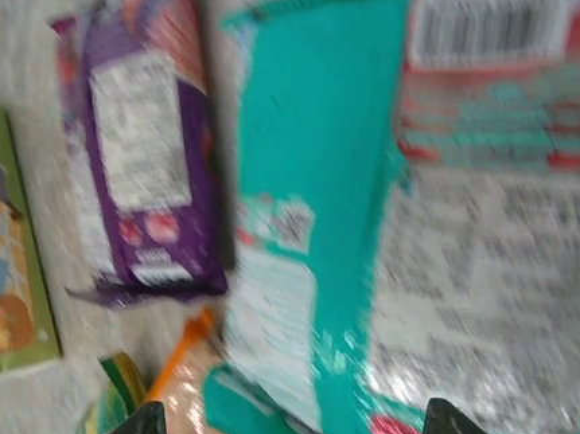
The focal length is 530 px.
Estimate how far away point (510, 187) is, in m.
0.114
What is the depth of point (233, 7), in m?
0.205
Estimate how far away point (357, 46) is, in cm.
13.8
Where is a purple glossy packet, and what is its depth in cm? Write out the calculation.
Location: (128, 63)
Edges: (120, 1), (150, 297)
Size in pixels = √((150 - 120)² + (297 - 1)²) = 298 px
Actual size ≈ 12.6 cm
Distance from the camera = focal length · actual size / size in pixels = 530 · 12.6 / 298 = 22.4 cm
